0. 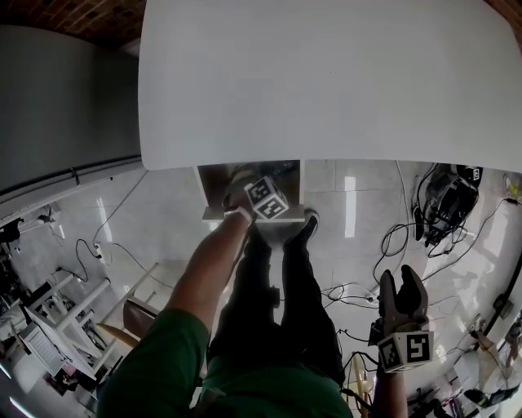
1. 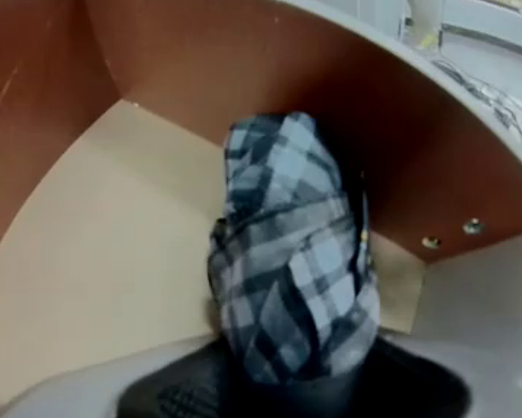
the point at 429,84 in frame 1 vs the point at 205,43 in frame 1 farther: The point at 205,43 in frame 1.
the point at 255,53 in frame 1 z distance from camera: 9 cm.
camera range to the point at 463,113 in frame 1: 6 cm.
